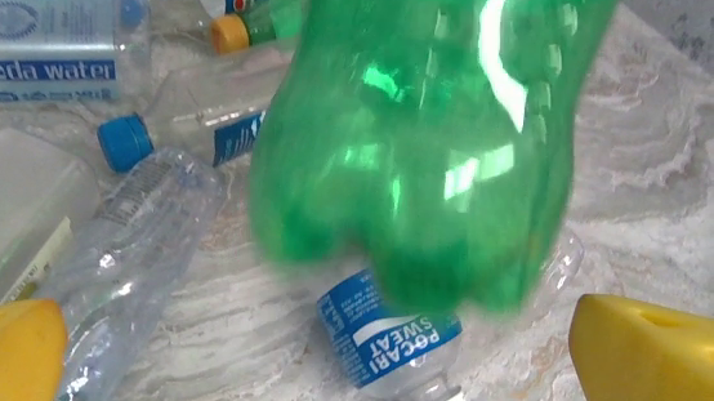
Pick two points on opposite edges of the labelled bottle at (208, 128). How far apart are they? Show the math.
True size ≈ 6.0 cm
Edge pixels: (190, 68), (220, 164)
Size in pixels = √((220 − 190)² + (164 − 68)²) = 101 px
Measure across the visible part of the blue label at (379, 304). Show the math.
True size ≈ 4.4 cm
Edge pixels: (362, 271), (409, 360)
Size in pixels = √((409 − 362)² + (360 − 271)²) = 101 px
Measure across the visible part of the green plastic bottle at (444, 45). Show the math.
True size ≈ 5.0 cm
Edge pixels: (310, 9), (581, 82)
Size in pixels = √((581 − 310)² + (82 − 9)²) = 281 px
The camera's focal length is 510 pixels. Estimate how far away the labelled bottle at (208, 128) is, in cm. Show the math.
Depth = focal length × true size ÷ size in pixels = 510 × 6.0 ÷ 101 = 30.3 cm
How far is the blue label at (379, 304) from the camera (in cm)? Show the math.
Depth = focal length × true size ÷ size in pixels = 510 × 4.4 ÷ 101 = 22.2 cm
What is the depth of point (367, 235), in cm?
8.5
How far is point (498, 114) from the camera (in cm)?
8.3
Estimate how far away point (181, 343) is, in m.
0.260
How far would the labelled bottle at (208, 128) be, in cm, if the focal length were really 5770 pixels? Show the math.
Depth = focal length × true size ÷ size in pixels = 5770 × 6.0 ÷ 101 = 342.8 cm
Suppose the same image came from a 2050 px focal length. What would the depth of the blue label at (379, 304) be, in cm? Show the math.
Depth = focal length × true size ÷ size in pixels = 2050 × 4.4 ÷ 101 = 89.3 cm
